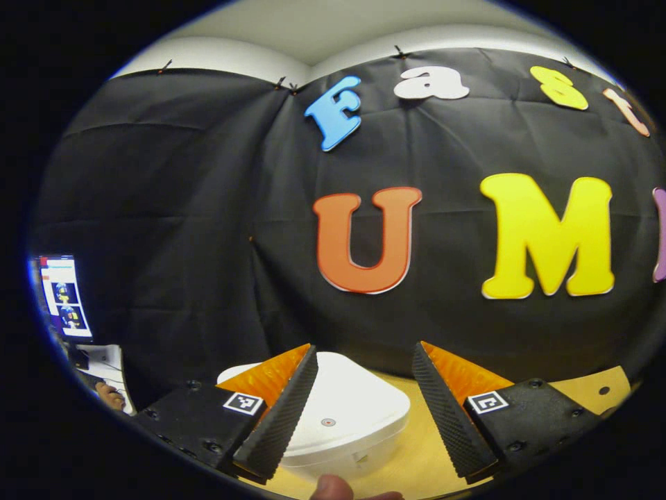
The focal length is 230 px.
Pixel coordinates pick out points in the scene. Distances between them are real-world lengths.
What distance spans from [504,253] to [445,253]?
5.11 inches

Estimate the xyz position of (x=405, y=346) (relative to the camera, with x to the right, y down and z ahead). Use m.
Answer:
(0.174, 0.276, 0.487)

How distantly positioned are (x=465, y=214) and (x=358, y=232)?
0.886ft

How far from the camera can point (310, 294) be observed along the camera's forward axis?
651mm

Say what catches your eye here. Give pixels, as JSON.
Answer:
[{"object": "white garbage bin", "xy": [344, 427]}, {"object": "monitor", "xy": [63, 297]}, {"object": "small white desk", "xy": [105, 357]}, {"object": "wooden worktop", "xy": [594, 389]}]

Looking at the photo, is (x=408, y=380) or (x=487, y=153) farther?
(x=408, y=380)

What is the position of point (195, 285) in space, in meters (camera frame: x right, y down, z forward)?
(-0.491, 0.134, 0.668)

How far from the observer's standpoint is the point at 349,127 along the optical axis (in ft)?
1.984

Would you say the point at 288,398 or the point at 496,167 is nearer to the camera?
the point at 288,398

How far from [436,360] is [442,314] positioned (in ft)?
1.263

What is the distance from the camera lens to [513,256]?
13.26 inches

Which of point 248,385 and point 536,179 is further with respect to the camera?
point 536,179

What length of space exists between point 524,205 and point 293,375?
498 millimetres

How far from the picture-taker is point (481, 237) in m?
0.382

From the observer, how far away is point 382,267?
52.4cm

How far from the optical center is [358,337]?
56.7cm

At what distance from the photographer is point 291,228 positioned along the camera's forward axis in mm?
697

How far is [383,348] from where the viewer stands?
1.723 feet
